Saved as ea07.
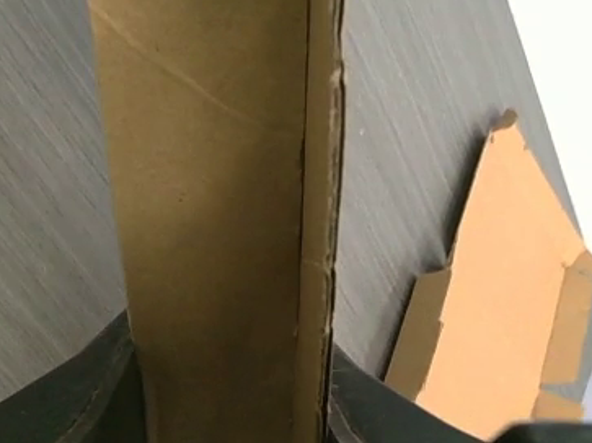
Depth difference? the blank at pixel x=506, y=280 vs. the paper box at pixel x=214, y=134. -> 45.8 cm.
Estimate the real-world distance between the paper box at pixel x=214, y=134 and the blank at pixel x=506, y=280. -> 49.9 cm.
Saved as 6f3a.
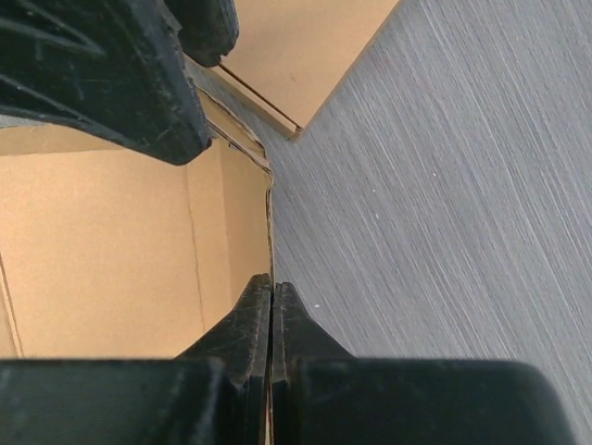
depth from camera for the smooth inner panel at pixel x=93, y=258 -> 29.3 cm.
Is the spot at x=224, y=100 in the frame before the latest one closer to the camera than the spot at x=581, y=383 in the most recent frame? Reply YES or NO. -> YES.
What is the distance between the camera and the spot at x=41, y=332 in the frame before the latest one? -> 24.2 cm.
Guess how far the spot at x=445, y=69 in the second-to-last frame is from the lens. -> 49.6 cm.
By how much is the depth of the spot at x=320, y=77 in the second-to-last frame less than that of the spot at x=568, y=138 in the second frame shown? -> 31.5 cm.
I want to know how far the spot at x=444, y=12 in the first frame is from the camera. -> 49.7 cm.
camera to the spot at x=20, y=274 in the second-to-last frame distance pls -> 23.7 cm.
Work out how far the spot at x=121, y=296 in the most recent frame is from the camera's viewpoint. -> 29.9 cm.
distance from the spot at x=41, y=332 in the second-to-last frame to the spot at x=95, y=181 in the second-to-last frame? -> 6.7 cm.
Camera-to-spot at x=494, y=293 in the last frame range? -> 38.8 cm.
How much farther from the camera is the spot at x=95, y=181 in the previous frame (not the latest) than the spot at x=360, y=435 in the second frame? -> 23.4 cm.
